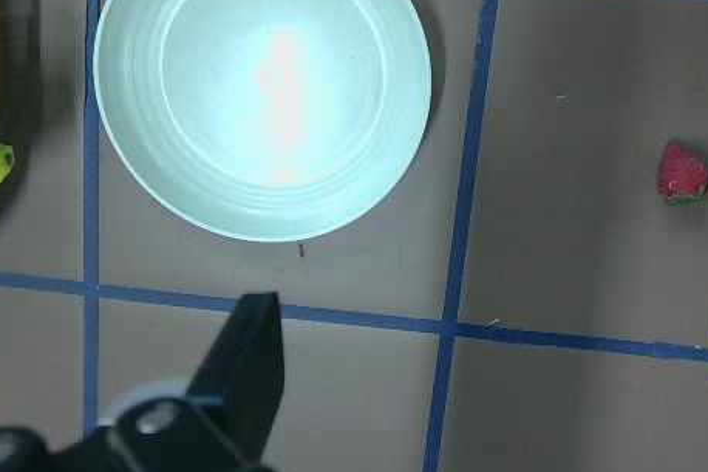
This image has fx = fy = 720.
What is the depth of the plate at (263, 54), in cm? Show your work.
True size ≈ 19.7 cm
Edge pixels: (95, 72), (430, 72)
Size in pixels = 430 - 95 = 335 px
Distance = focal length × true size / size in pixels = 720 × 19.7 / 335 = 42.3 cm
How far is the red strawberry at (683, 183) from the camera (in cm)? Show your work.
True size ≈ 3.3 cm
Edge pixels: (683, 149), (683, 203)
Size in pixels = 203 - 149 = 54 px
Distance = focal length × true size / size in pixels = 720 × 3.3 / 54 = 44.0 cm
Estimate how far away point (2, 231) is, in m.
0.473
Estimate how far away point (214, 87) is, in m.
0.442
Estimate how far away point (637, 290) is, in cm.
47.4
